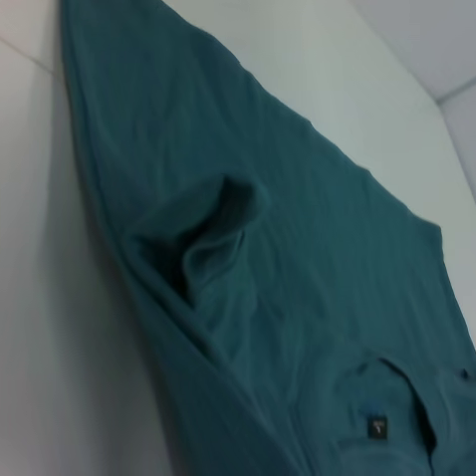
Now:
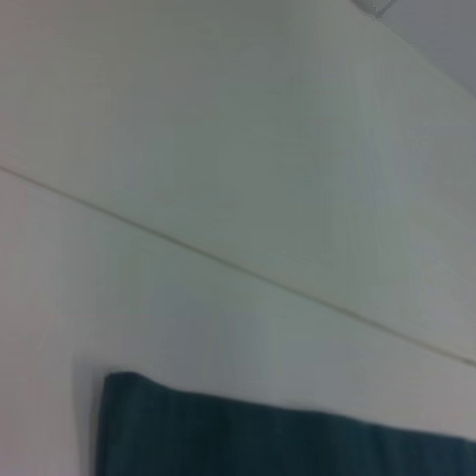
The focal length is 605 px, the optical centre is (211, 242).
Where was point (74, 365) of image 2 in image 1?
[24, 211]
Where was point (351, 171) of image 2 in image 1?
[289, 100]
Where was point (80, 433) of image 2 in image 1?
[28, 272]
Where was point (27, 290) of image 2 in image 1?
out of view
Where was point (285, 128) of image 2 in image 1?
[233, 45]
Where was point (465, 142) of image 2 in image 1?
[389, 101]
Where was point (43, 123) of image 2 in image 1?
out of view
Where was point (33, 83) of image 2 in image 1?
out of view
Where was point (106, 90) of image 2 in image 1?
out of view
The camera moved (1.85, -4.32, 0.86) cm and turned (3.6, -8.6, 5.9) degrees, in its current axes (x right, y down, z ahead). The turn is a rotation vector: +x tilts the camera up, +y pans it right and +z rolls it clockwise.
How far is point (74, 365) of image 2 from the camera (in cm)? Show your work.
In image 1: (24, 211)
Lens distortion: small
With the camera's turn undone = (24, 211) rotated by (-3.6, 8.6, -5.9) degrees = (120, 264)
Parallax in y = 264 - 365 = -101 px
Pixels from centre = 264 - 242 = 22 px
Depth = (focal length × move down - pixels from centre × move ahead) / parallax = (605 × (-4.32) - 22 × 0.86) / (-101) = (-2613.6 - 18.92) / (-101) = -2632.52 / (-101) = 26.1 cm
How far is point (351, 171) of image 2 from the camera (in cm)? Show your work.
In image 1: (289, 100)
Lens distortion: small
With the camera's turn undone = (289, 100) rotated by (-3.6, 8.6, -5.9) degrees = (368, 124)
Parallax in y = 124 - 171 = -47 px
Pixels from centre = 124 - 242 = -118 px
Depth = (focal length × move down - pixels from centre × move ahead) / parallax = (605 × (-4.32) - (-118) × 0.86) / (-47) = (-2613.6 - (-101.48)) / (-47) = -2512.12 / (-47) = 53.4 cm
